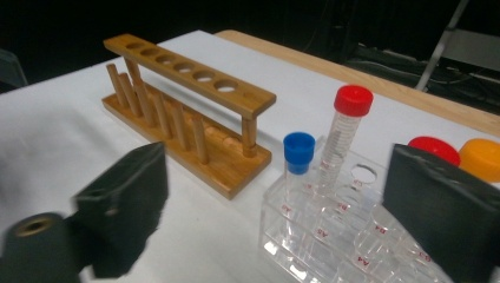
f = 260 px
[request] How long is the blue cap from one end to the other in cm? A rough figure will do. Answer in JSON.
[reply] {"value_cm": 2}
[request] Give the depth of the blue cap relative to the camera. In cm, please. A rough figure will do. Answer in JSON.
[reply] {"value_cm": 14}
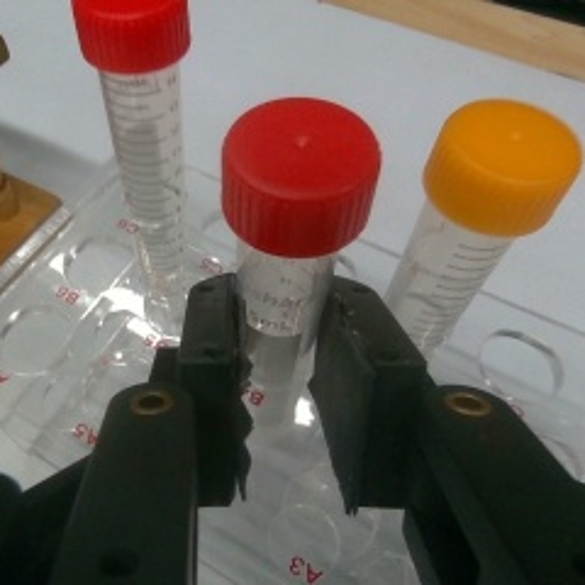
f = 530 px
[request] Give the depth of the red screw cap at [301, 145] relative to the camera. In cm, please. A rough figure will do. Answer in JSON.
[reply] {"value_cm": 6}
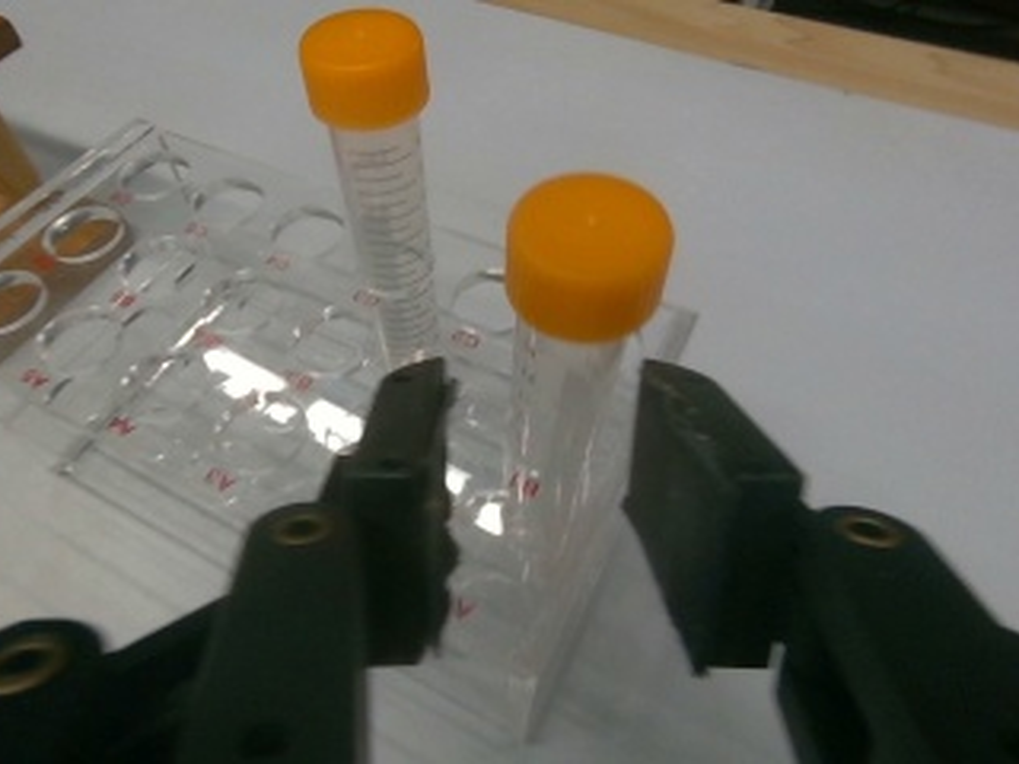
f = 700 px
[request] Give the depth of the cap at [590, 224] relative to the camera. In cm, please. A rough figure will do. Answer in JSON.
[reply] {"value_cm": 9}
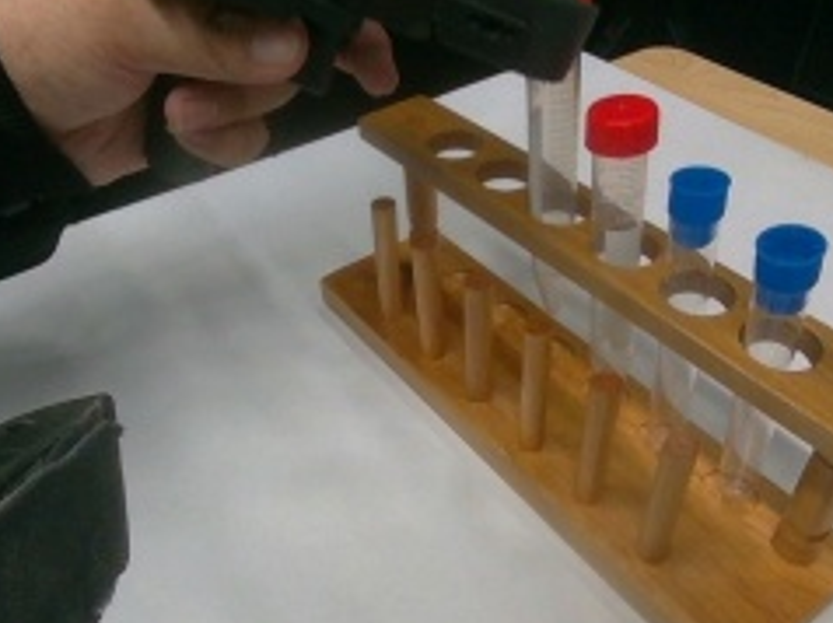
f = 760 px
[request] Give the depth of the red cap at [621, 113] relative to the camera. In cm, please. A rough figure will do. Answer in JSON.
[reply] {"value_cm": 22}
